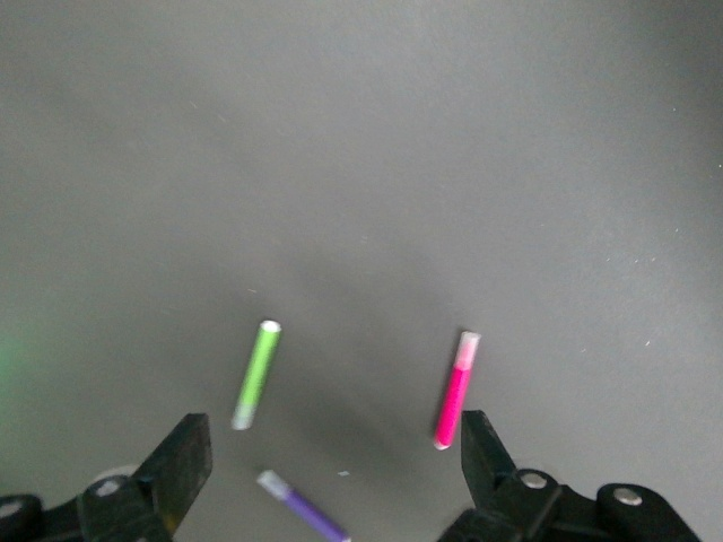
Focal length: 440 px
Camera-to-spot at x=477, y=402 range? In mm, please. about 443 millimetres
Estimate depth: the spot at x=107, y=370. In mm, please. about 474 millimetres
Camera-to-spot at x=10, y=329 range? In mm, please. about 470 millimetres
